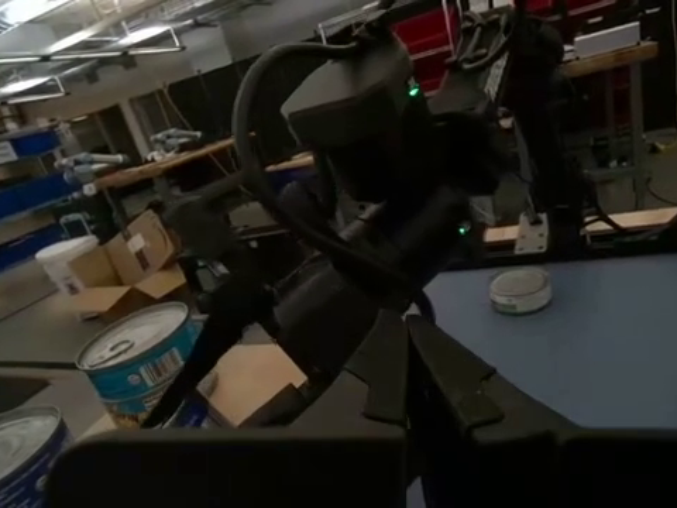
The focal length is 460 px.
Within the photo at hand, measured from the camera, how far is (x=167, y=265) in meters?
3.517

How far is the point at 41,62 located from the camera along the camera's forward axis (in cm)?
554.7

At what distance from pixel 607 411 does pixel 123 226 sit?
3739mm

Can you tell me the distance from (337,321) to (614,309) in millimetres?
481

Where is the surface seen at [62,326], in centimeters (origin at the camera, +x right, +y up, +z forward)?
(-207.8, -55.0, 357.4)

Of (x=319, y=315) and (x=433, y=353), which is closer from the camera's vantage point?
(x=433, y=353)

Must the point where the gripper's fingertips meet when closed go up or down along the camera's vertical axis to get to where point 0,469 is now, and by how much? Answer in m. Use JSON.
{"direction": "down", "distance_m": 0.089}

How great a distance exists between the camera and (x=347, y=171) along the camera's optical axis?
0.735 feet

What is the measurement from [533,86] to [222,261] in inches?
16.72

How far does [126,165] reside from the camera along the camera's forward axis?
12.556ft

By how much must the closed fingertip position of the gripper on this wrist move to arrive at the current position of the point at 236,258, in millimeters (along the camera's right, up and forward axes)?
(-67, 18, 116)

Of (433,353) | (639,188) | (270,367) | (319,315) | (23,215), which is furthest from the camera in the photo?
(23,215)

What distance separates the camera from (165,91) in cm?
524.0

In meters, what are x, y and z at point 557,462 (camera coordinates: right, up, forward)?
(0.019, -0.018, 0.039)

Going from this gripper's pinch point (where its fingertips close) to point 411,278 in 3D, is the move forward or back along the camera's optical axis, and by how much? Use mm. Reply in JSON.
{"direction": "forward", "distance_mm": 129}

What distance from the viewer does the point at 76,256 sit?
11.096 ft

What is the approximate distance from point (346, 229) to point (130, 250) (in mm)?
3553

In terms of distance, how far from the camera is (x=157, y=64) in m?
5.630

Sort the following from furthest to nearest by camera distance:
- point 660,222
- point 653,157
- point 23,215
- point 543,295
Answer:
1. point 23,215
2. point 653,157
3. point 660,222
4. point 543,295

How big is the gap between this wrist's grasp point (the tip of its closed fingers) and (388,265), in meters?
0.123

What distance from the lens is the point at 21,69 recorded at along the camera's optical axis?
5.576 m

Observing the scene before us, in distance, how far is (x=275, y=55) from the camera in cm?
20.9

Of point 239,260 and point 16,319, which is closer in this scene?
point 239,260

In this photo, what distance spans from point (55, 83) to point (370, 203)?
6674 mm

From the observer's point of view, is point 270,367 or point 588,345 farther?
point 588,345

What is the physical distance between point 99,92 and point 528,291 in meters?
6.306

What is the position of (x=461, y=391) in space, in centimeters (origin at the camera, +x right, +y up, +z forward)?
(1.9, -2.1, 6.7)
